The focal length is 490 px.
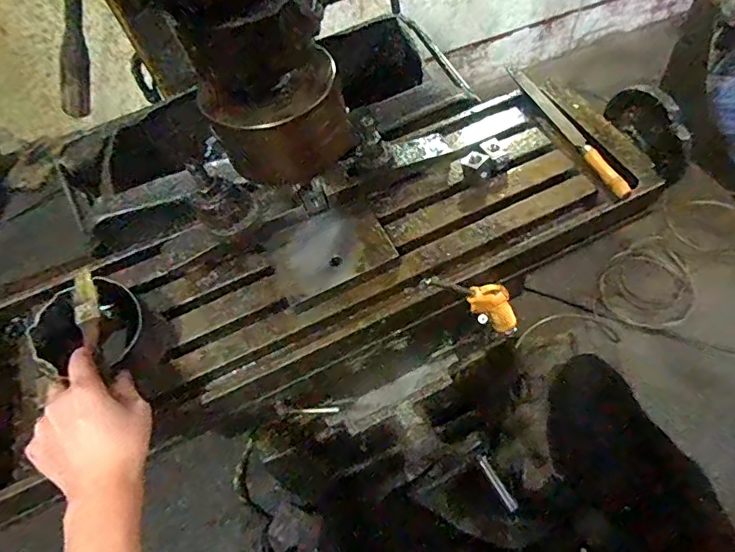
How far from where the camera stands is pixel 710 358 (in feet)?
4.25

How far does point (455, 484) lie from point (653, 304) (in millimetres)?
1065

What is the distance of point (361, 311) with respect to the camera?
1.782 feet

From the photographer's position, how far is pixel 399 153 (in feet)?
1.89

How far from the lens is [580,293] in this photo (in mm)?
1428

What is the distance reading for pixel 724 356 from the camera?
1.28 metres

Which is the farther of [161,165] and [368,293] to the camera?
[161,165]

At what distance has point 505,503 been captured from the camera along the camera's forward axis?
61.4cm

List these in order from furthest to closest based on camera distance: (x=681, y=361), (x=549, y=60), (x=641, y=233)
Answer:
(x=549, y=60), (x=641, y=233), (x=681, y=361)

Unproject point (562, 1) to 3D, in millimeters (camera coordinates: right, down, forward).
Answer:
(761, -1071, 1822)

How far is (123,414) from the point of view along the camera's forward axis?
41.5cm

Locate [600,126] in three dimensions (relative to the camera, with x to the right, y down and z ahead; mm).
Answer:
(315, -202, 626)

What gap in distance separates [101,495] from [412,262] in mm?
345

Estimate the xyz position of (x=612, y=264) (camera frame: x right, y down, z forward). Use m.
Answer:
(0.759, -0.037, 1.434)

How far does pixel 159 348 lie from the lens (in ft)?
1.78

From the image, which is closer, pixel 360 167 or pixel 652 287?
pixel 360 167

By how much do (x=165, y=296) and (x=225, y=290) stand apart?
0.07m

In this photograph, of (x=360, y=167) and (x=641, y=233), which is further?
(x=641, y=233)

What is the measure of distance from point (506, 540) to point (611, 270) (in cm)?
107.1

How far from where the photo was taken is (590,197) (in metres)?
0.56

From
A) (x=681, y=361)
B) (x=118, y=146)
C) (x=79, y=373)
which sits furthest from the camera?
(x=681, y=361)

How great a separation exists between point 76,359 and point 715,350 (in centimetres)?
151.2

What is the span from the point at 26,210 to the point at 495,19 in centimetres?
168.1
